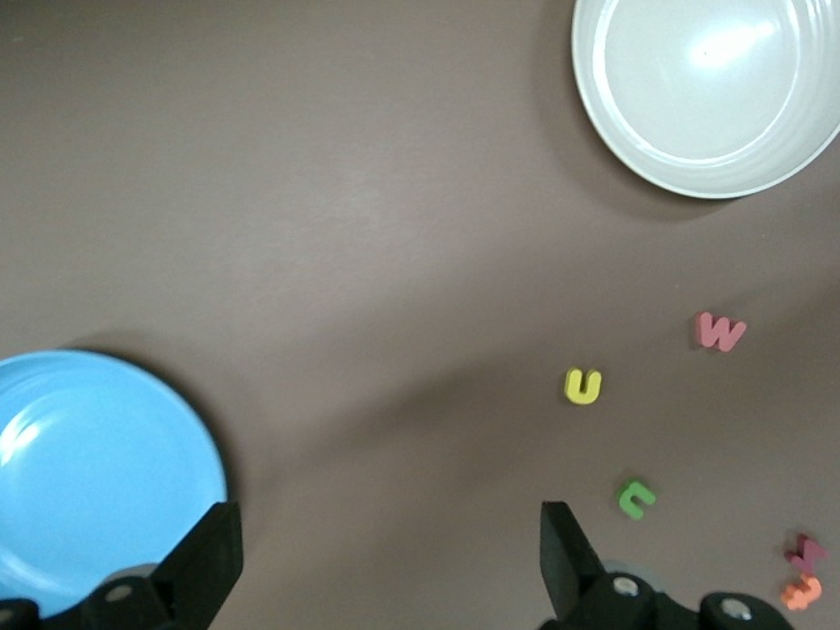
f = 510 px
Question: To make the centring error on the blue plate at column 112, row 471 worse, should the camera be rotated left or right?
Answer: Right

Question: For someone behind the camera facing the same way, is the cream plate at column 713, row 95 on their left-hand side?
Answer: No

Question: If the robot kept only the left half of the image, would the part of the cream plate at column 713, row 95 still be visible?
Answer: No

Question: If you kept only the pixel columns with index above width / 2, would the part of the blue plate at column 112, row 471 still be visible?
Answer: No

